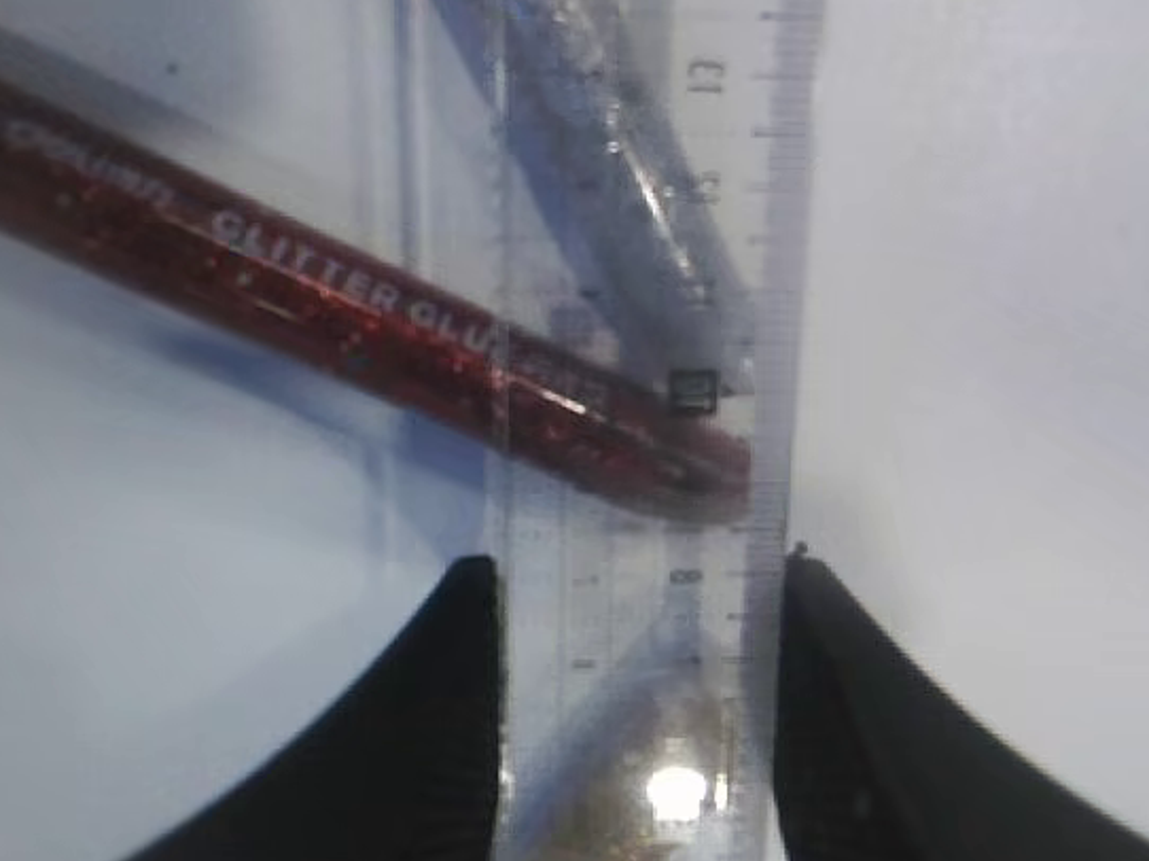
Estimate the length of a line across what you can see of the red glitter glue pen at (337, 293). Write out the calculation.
True size ≈ 1.3 cm
Edge pixels: (305, 364), (358, 250)
Apparent size = √((358 − 305)² + (364 − 250)²) = 126 px
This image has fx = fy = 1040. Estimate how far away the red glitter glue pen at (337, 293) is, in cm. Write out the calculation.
Depth = focal length × true size / apparent size = 1040 × 1.3 / 126 = 10.7 cm
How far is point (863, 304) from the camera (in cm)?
12.7
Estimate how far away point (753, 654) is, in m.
0.118
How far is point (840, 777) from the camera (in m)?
0.089
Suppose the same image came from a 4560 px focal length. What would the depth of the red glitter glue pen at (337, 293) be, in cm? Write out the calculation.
Depth = focal length × true size / apparent size = 4560 × 1.3 / 126 = 47.0 cm
